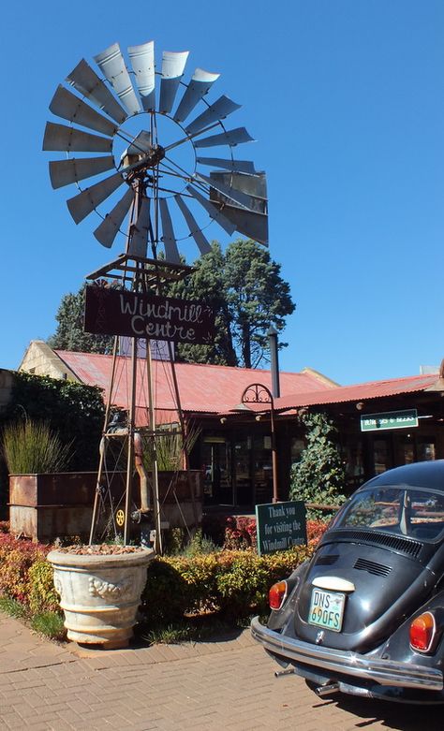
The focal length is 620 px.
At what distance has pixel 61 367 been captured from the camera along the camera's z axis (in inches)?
707

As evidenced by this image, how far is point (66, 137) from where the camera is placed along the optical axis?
759 cm

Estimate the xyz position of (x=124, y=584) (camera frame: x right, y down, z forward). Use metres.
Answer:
(-0.89, 1.99, 5.67)

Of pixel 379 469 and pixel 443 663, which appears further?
pixel 379 469

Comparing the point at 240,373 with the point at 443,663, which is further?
the point at 240,373

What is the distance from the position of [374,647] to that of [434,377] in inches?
381

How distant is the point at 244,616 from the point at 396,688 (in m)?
3.20

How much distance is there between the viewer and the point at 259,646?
6145 millimetres

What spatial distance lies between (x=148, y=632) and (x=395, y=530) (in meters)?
2.87

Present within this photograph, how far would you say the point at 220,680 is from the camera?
5.11 meters

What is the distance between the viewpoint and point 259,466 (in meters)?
18.3

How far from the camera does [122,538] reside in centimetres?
817

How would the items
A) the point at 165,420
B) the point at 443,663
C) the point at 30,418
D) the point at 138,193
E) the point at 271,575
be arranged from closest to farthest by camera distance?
the point at 443,663, the point at 271,575, the point at 138,193, the point at 30,418, the point at 165,420

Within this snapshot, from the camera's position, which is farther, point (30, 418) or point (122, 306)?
point (30, 418)

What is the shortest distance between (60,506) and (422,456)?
12.4 m

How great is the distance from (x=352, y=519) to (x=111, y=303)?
3.88 meters

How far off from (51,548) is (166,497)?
2196 millimetres

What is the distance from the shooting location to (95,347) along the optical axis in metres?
42.1

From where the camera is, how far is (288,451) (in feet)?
55.6

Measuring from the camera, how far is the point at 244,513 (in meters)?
15.3

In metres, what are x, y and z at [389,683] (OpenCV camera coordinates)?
(0.98, 1.86, 3.65)

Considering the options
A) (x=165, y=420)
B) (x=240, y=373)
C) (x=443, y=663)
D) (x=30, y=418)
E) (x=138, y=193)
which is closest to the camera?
(x=443, y=663)

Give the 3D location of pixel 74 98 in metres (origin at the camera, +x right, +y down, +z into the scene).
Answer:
(-1.76, -3.19, 7.46)
